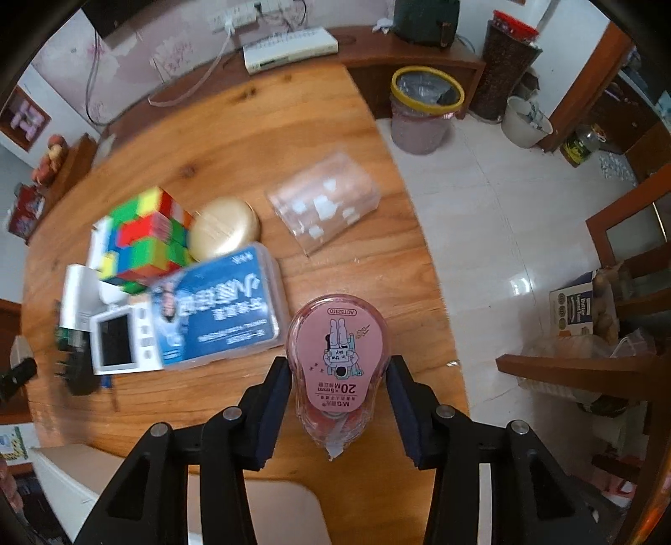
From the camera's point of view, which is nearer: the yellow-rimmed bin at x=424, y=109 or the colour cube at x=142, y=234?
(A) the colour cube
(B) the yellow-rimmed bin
(A)
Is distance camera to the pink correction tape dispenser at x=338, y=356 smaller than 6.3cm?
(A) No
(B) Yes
(A)
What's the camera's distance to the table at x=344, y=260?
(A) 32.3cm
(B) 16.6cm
(B)
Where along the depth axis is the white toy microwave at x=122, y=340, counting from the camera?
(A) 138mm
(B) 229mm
(A)
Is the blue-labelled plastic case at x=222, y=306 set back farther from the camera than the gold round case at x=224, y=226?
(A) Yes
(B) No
(B)
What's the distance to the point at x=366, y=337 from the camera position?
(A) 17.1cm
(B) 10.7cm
(B)
